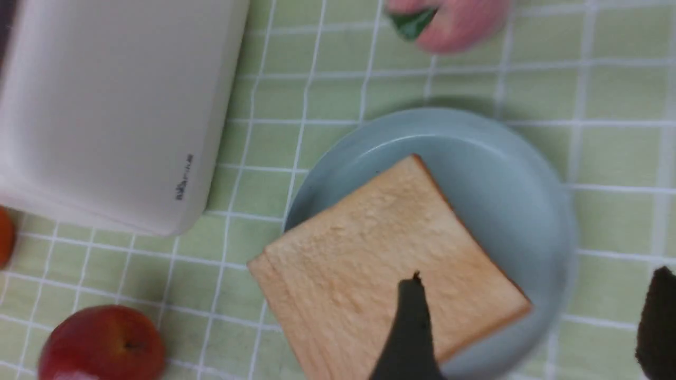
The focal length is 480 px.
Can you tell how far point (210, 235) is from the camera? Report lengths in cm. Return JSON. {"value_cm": 38.7}
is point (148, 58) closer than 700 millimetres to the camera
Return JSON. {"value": true}
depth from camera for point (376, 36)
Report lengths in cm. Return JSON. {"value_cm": 36.5}
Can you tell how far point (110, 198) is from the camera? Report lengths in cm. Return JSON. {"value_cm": 29.3}
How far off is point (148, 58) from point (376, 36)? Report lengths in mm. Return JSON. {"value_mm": 164}
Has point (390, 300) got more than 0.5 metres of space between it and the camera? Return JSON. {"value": false}
